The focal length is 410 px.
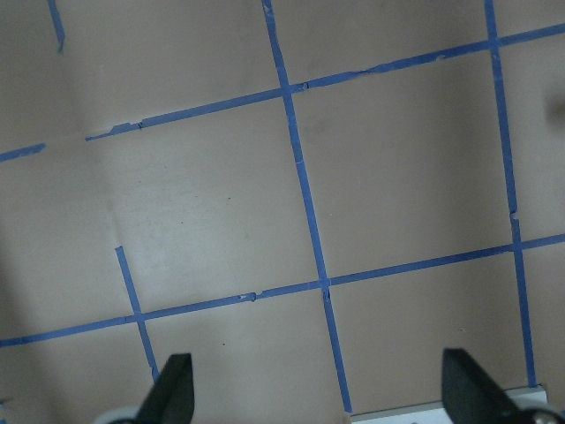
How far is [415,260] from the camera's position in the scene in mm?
508

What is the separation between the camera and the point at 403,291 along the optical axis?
516 millimetres

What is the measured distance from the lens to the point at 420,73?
0.467 m

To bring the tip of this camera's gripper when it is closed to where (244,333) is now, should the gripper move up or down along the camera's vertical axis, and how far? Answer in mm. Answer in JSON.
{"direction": "down", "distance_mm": 103}

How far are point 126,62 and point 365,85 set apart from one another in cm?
28.1

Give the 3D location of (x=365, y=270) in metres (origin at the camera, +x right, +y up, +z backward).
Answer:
(0.097, -0.077, -0.513)

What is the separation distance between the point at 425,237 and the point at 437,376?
0.626ft

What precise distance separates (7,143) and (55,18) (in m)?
0.163

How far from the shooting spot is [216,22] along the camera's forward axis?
46.7 cm

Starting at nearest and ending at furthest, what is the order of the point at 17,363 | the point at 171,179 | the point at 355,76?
1. the point at 355,76
2. the point at 171,179
3. the point at 17,363

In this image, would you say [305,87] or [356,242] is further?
[356,242]

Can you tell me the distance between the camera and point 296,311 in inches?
20.75

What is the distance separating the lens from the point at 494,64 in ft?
1.515

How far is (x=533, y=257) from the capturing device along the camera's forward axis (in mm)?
500

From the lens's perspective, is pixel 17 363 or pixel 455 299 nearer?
pixel 455 299

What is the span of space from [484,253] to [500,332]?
0.360 ft

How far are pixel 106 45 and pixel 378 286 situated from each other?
1.438 feet

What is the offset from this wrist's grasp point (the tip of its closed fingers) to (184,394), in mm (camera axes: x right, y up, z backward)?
(-45, -1, 26)

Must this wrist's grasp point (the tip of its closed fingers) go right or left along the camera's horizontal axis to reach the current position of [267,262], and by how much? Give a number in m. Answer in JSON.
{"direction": "left", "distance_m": 0.036}

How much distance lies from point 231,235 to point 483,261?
1.029 ft

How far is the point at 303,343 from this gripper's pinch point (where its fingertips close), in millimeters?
393

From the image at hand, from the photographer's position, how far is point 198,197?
0.505m

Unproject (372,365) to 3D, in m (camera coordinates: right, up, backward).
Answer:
(0.111, -0.205, -0.537)

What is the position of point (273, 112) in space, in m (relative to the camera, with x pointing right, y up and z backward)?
(-0.017, 0.114, -0.482)

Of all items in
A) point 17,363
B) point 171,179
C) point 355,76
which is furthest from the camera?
point 17,363

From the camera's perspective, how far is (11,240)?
0.526 m

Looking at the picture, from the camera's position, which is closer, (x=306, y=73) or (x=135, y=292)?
(x=306, y=73)
